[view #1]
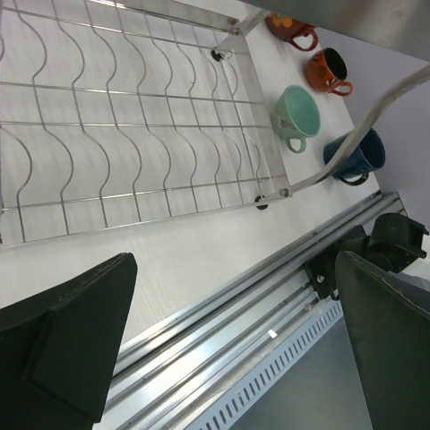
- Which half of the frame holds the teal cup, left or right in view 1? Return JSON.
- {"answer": "right"}
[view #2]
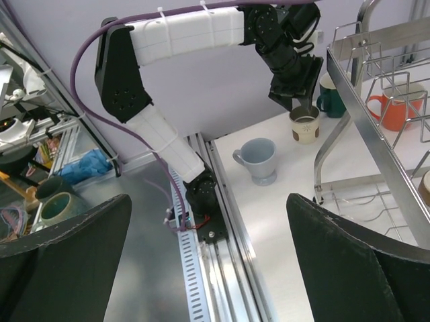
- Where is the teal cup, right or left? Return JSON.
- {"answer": "right"}
